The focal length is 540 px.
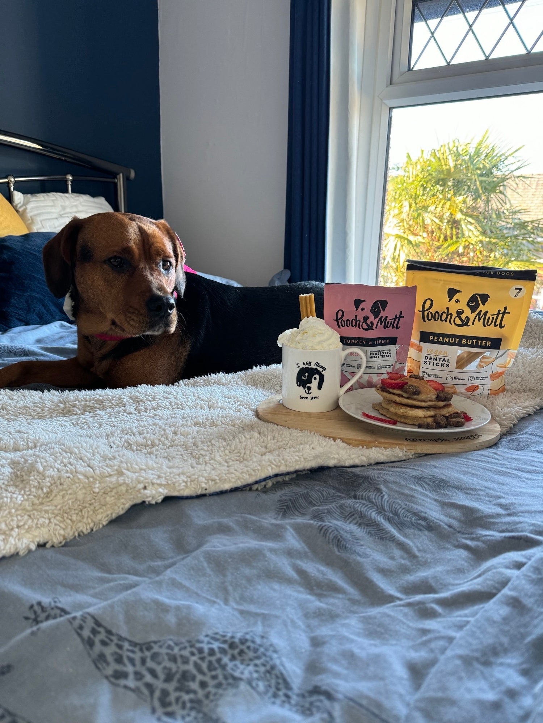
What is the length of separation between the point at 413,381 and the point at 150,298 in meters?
0.70

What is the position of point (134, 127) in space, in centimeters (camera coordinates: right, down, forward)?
(-88, -151, 347)

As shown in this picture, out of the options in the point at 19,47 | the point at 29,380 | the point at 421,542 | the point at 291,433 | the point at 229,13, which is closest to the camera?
the point at 421,542

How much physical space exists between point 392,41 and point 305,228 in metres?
1.06

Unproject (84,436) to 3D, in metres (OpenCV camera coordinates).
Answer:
(-0.30, 0.12, 0.86)

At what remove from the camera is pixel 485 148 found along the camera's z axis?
2.74 meters

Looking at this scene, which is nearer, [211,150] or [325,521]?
[325,521]

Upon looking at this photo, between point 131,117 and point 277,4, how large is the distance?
1.10m

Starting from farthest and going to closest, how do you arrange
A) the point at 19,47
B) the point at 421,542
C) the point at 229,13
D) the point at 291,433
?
the point at 229,13, the point at 19,47, the point at 291,433, the point at 421,542

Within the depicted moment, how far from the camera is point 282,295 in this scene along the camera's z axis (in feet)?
5.81

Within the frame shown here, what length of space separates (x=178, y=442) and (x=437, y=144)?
260 centimetres

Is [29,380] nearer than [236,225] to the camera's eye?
Yes

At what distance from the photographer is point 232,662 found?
442 mm

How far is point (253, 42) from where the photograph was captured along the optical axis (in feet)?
10.4

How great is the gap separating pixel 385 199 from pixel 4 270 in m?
2.07

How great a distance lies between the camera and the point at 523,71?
2.48m

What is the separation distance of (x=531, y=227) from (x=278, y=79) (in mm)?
1652

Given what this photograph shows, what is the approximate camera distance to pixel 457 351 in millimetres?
1080

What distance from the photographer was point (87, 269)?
1.44 meters

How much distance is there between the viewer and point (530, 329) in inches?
52.2

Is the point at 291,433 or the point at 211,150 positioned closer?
the point at 291,433

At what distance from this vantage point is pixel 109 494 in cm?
70

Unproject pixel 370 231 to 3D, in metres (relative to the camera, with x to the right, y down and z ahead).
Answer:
(0.57, -0.75, 3.11)
